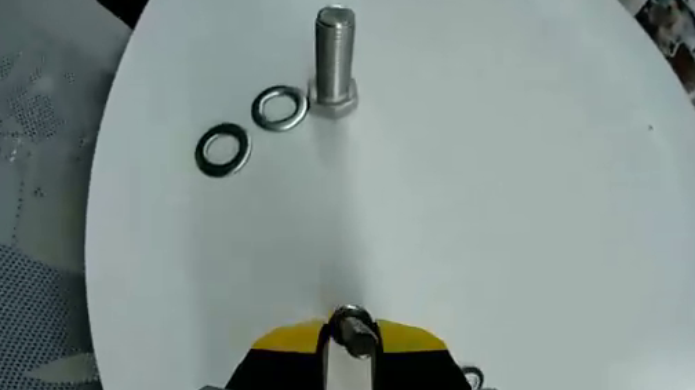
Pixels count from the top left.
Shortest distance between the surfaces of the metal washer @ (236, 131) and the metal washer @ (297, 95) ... 0.01 meters
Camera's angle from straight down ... 21°
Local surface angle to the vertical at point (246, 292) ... 90°
